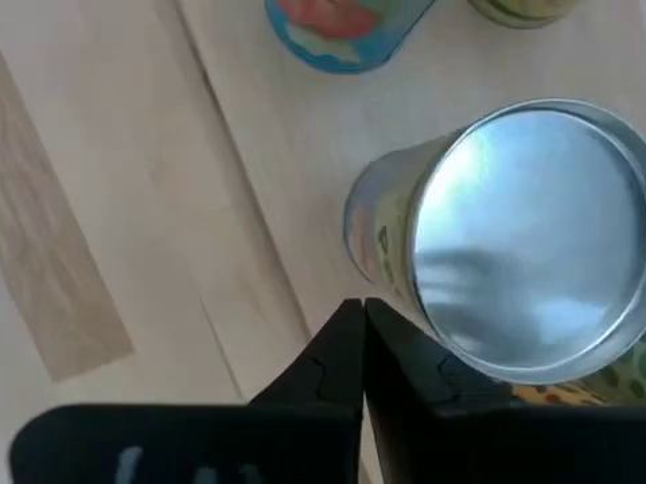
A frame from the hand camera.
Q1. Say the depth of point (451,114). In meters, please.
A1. Around 0.20 m.

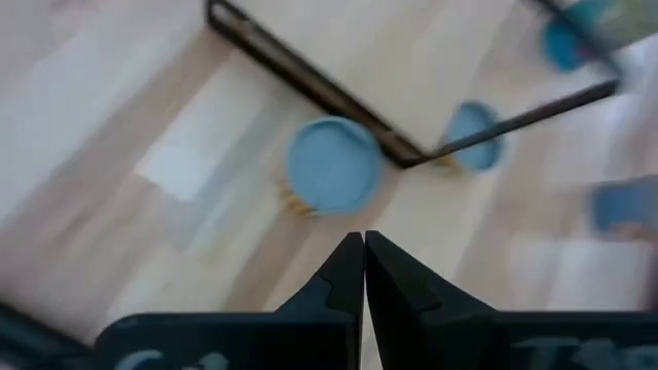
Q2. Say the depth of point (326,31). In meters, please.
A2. Around 0.24 m.

